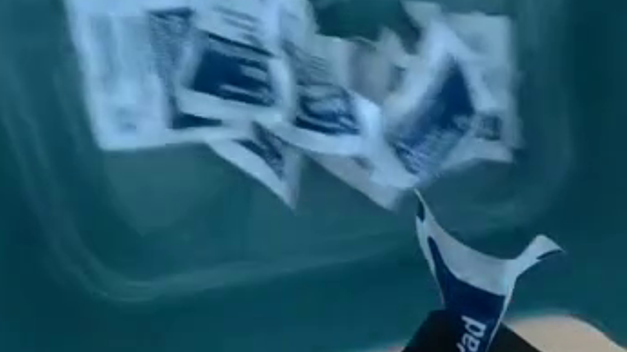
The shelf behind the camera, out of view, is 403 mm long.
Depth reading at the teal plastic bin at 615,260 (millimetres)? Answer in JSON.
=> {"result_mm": 165}
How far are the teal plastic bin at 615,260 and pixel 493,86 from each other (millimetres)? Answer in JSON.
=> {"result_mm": 68}
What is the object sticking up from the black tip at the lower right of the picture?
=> It is a torn piece of a small packet or wrapper.
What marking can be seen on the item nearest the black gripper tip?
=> White letters on dark blue
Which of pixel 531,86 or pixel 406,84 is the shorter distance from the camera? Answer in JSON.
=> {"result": "pixel 406,84"}
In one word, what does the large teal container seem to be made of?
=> Plastic
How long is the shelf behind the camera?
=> The shelf behind the camera is 403 mm long.
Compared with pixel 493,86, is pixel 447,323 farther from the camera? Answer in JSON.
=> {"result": false}
